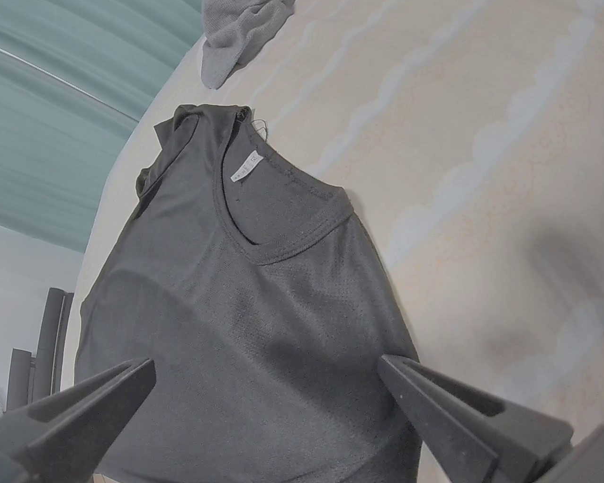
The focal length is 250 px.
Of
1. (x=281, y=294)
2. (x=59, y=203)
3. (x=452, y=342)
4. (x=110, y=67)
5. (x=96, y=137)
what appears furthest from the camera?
(x=59, y=203)

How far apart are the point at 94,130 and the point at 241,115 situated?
1782mm

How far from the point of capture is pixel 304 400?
0.331ft

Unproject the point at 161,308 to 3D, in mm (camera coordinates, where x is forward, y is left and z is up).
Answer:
(207, 133, -66)

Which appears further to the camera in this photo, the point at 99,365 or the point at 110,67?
the point at 110,67

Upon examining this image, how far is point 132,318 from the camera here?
9.69 inches

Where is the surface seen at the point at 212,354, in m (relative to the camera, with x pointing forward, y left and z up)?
(0.146, 0.057, -0.075)

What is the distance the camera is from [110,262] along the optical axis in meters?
0.39

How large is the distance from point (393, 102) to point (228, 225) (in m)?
0.14

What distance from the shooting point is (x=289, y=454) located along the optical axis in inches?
3.65

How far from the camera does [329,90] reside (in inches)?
6.84

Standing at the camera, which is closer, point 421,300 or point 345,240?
point 421,300

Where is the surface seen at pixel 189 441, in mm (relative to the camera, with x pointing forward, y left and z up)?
(128, 72, -139)

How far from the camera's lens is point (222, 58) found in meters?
0.31

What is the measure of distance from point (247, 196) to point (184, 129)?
23.2 centimetres

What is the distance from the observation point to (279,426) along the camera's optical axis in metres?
0.10

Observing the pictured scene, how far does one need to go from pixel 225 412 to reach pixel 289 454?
0.05 metres

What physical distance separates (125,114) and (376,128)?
5.954 ft

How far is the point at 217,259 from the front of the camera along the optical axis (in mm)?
182

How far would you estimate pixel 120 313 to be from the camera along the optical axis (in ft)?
0.93

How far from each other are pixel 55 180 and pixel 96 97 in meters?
0.82

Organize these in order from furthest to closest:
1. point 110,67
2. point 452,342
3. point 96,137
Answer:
1. point 96,137
2. point 110,67
3. point 452,342
